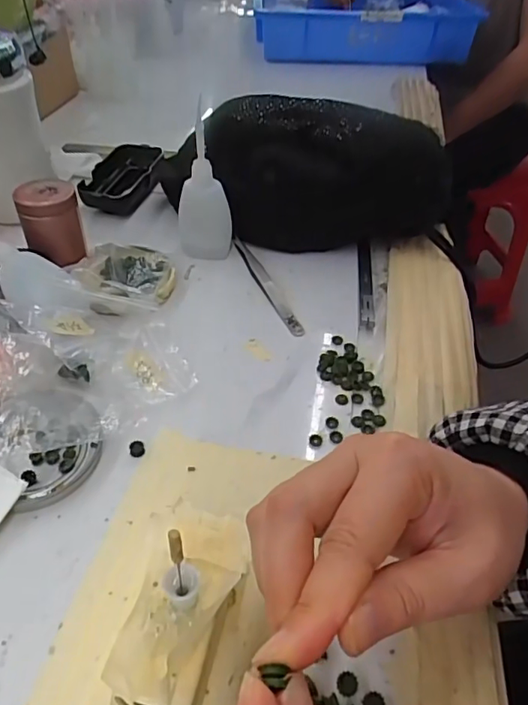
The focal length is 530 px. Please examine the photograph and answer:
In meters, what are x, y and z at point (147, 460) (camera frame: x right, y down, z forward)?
(-0.067, 0.062, 0.303)

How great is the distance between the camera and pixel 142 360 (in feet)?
1.180

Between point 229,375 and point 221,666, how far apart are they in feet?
0.558

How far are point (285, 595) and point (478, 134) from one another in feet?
3.985

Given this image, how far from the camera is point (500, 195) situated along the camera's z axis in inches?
56.16

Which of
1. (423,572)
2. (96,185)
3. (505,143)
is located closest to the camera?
(423,572)

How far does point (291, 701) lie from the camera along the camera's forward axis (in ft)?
0.473

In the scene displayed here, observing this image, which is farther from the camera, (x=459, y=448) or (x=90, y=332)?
(x=90, y=332)

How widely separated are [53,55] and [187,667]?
734 mm

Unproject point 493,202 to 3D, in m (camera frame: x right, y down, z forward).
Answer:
(0.622, -0.406, 1.432)

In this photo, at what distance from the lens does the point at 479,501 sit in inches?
7.65

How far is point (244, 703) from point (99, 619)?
0.421 ft

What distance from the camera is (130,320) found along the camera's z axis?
38.3cm

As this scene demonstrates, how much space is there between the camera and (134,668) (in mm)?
196

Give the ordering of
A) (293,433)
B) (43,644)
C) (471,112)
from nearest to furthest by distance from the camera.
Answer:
(43,644) < (293,433) < (471,112)

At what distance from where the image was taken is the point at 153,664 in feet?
0.656

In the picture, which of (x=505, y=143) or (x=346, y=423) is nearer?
(x=346, y=423)

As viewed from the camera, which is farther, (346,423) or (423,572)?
(346,423)

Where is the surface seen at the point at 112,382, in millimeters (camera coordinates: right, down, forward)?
(-99, 20, 346)

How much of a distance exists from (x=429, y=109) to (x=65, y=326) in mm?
609

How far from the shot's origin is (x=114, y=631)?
0.239m

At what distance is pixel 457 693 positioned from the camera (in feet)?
0.745

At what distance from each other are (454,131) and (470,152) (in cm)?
14.2
